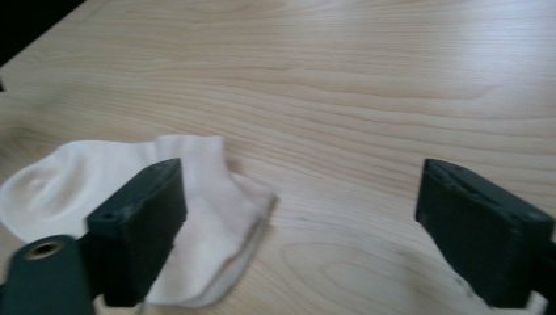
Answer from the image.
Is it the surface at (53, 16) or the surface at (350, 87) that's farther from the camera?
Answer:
surface at (53, 16)
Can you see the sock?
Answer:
yes
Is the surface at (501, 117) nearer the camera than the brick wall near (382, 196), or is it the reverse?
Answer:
no brick wall visible
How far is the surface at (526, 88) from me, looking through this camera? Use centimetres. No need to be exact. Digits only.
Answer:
15
